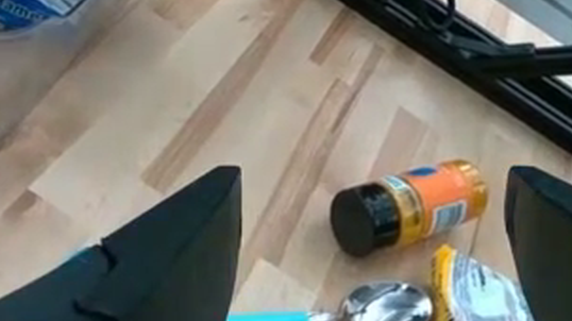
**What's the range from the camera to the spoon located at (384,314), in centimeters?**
36

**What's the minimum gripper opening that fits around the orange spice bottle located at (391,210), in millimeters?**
44

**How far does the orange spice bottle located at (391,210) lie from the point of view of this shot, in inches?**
15

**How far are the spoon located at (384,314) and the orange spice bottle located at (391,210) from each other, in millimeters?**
62

